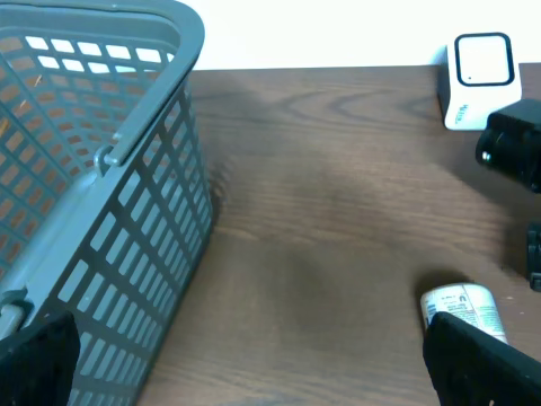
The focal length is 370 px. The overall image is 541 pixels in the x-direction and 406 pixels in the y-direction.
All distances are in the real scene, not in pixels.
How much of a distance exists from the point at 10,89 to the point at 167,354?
1.183 feet

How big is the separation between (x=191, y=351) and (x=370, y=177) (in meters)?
0.33

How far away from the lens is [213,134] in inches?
23.60

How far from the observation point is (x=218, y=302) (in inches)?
17.63

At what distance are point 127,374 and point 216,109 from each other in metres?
0.44

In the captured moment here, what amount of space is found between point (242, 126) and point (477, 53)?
0.35 metres

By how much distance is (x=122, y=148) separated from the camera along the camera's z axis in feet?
0.70

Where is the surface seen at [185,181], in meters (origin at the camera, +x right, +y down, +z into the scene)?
(-0.081, -0.021, 0.344)

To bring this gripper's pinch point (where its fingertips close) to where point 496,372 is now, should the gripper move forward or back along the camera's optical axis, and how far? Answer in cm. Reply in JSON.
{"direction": "back", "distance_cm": 2.1}

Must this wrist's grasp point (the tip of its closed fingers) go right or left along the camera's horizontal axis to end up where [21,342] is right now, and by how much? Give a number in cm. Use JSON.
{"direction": "left", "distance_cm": 4.5}

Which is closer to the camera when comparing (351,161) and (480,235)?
(480,235)

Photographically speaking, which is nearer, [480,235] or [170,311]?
[170,311]

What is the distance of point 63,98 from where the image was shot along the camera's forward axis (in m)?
0.43

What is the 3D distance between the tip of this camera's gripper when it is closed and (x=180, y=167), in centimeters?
25.4

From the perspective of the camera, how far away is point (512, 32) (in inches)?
20.81

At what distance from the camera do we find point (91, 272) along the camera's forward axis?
9.33 inches

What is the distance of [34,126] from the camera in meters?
0.45

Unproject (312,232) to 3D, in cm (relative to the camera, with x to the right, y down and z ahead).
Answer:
(5.5, 3.9, 48.7)

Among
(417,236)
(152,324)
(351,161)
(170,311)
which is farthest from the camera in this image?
(351,161)

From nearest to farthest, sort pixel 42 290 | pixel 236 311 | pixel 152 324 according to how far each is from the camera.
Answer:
pixel 42 290 < pixel 152 324 < pixel 236 311

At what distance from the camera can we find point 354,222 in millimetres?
489

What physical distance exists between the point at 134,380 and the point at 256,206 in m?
0.26

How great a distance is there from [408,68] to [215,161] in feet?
1.20

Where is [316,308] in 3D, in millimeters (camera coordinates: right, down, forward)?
(53, 124, 434)

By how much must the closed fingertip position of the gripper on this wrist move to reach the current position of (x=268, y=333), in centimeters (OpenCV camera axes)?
(0.4, 11.7, 32.9)

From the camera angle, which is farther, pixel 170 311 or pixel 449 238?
pixel 449 238

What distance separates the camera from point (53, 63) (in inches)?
15.39
